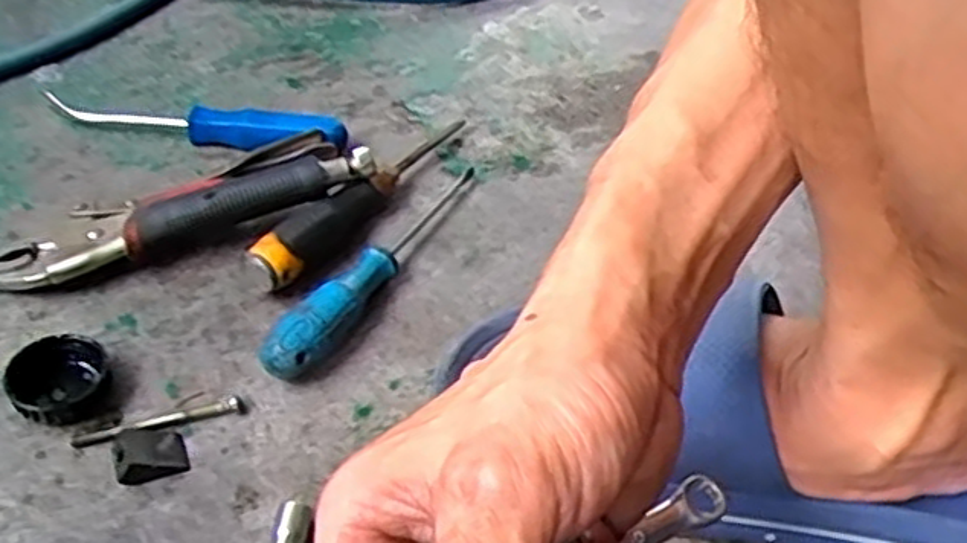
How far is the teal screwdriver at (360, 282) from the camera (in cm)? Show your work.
Edge pixels: (258, 350), (473, 172)
True size across the view ≈ 15.7 cm
Size in the image = √((473 − 258)² + (350 − 172)²) = 279 px
Focal length ≈ 920 px
Distance from the camera = focal length × true size / size in the image = 920 × 15.7 / 279 = 51.8 cm
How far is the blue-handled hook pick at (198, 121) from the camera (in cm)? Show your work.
Edge pixels: (65, 115), (349, 138)
True size across the view ≈ 18.5 cm
Size in the image = √((349 − 65)² + (138 − 115)²) = 285 px
Distance from the camera = focal length × true size / size in the image = 920 × 18.5 / 285 = 59.7 cm
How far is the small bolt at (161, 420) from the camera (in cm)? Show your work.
Edge pixels: (70, 441), (244, 402)
True size across the view ≈ 8.5 cm
Size in the image = √((244 − 70)² + (441 − 402)²) = 178 px
Distance from the camera = focal length × true size / size in the image = 920 × 8.5 / 178 = 43.9 cm
